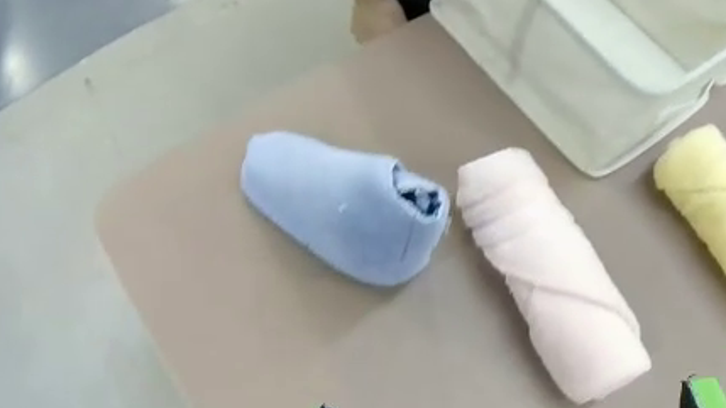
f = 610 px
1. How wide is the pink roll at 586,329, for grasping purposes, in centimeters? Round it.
8 cm
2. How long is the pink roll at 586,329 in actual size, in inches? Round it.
9 in
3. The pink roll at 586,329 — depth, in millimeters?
462 mm
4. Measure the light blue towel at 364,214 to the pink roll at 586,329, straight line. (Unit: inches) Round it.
8 in
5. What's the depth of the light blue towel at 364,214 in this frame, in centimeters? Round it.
40 cm
